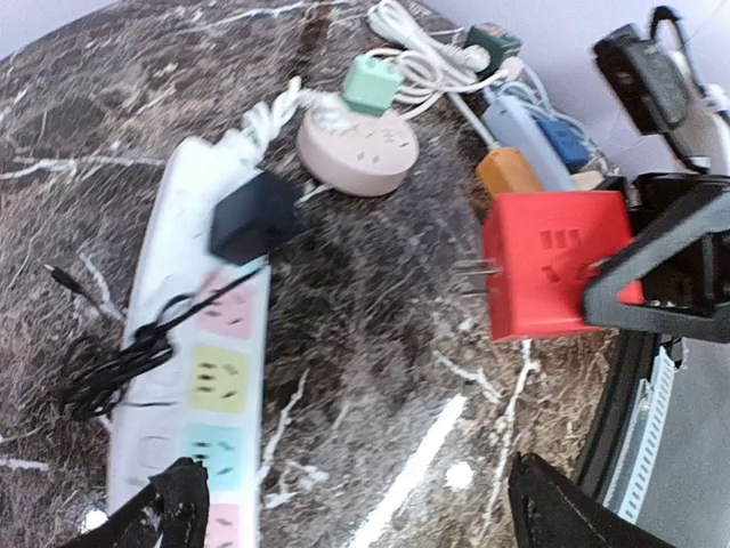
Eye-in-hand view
Suppose the black adapter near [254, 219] gets carried past the red plug to its far side. Would it go left or right across the image?
Answer:
right
Pulling the black adapter to centre it in the picture: is the trailing edge its right or left side?
Answer:
left
Which image direction, left or right, takes a centred tool toward the red plug?
Answer:
right
